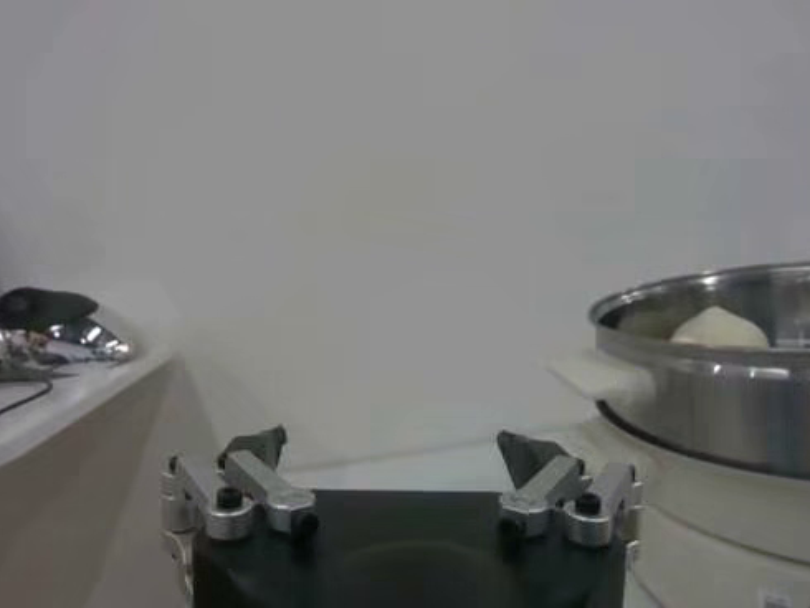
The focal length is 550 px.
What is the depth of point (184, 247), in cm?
73.1
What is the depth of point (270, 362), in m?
0.750
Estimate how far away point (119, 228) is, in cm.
73.2
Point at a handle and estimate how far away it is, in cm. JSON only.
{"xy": [610, 380], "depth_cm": 36.9}
